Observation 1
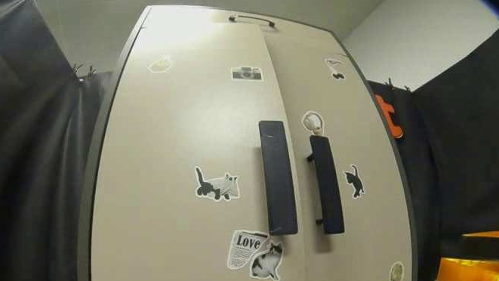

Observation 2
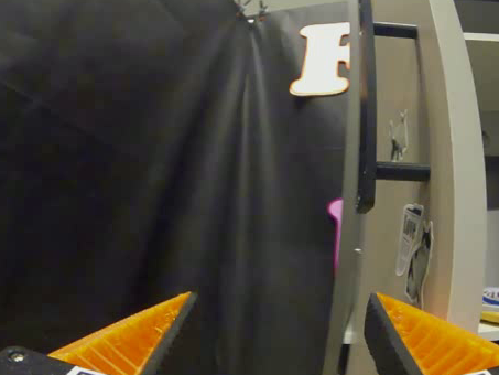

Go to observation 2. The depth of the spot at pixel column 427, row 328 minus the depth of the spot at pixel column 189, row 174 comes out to -0.880 metres.
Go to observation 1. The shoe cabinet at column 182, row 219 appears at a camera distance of 0.256 metres.
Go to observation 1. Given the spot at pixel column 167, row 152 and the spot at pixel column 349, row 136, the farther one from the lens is the spot at pixel column 349, row 136.
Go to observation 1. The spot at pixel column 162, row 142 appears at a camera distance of 0.308 metres.
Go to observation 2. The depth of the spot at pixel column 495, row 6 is 0.448 metres.
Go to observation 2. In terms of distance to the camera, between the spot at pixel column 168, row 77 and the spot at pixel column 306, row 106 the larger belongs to the spot at pixel column 306, row 106.
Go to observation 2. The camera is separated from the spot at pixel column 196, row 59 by 0.985 metres.
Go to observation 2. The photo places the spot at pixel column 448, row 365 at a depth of 0.082 metres.
